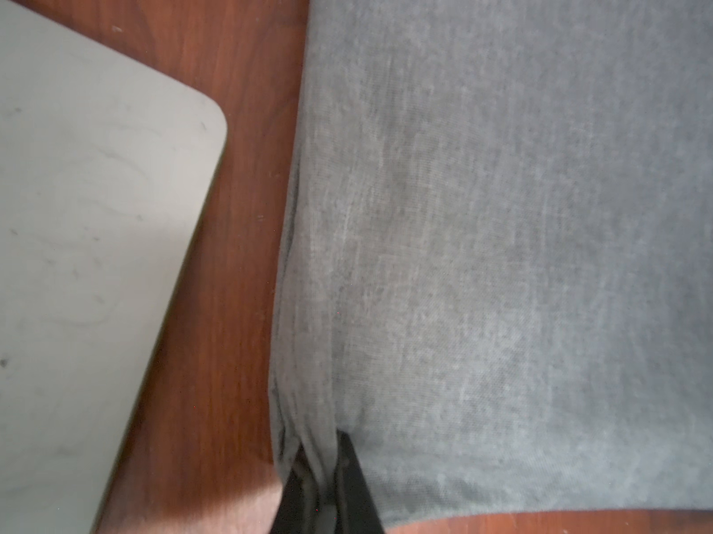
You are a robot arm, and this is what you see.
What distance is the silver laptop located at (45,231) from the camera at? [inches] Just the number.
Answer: 3.0
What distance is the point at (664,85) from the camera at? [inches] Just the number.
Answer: 4.7
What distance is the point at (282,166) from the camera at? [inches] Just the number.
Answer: 4.3
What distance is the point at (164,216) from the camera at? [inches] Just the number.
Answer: 3.4
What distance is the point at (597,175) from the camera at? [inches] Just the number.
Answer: 4.3
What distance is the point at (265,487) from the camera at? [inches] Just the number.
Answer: 4.1
